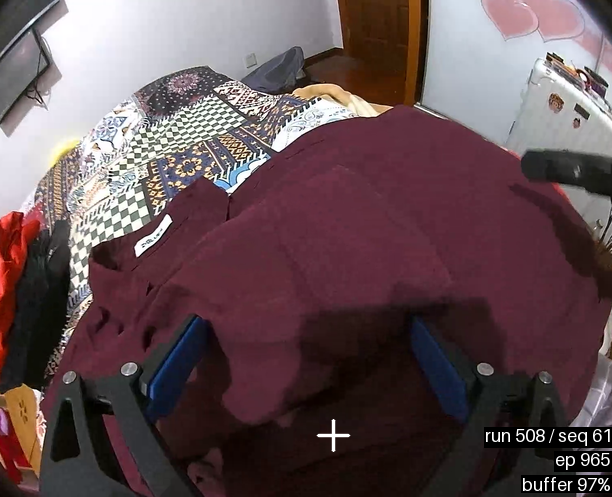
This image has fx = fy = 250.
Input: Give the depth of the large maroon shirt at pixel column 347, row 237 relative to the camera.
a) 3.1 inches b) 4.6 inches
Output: b
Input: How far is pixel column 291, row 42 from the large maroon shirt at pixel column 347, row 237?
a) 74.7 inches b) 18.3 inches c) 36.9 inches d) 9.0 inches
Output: a
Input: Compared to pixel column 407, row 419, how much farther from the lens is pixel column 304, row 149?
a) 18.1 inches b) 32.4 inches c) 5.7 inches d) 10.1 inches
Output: c
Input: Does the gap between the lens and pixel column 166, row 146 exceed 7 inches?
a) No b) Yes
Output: b
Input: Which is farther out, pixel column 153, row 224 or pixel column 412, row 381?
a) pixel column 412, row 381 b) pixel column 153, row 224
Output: b
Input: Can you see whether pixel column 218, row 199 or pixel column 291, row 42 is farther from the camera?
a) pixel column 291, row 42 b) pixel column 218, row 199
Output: a
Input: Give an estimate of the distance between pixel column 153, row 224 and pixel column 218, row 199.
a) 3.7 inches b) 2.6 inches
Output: a
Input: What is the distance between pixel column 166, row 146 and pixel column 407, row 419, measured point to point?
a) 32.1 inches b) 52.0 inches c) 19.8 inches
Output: c
